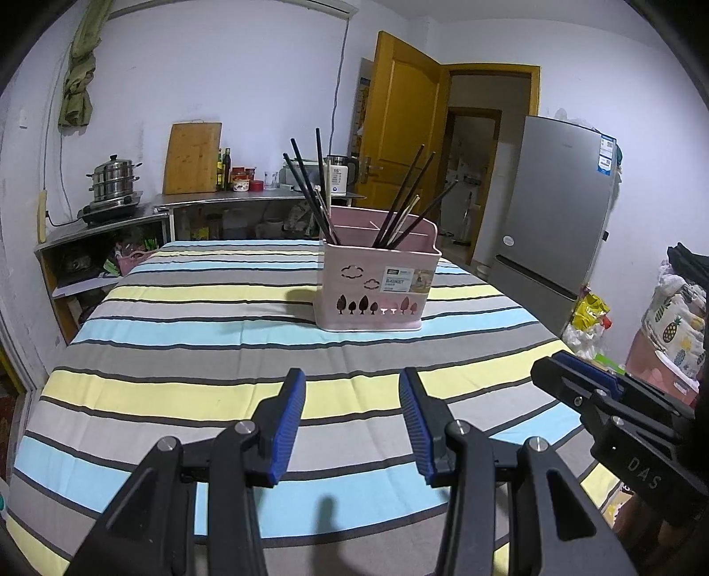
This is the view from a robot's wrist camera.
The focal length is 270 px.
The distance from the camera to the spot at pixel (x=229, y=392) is 22.6 centimetres.
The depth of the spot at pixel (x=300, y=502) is 14.9 centimetres.
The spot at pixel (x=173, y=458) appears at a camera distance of 5.7 centimetres.
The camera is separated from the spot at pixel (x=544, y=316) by 105.0 centimetres.
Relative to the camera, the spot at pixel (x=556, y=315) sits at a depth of 99.9 centimetres.
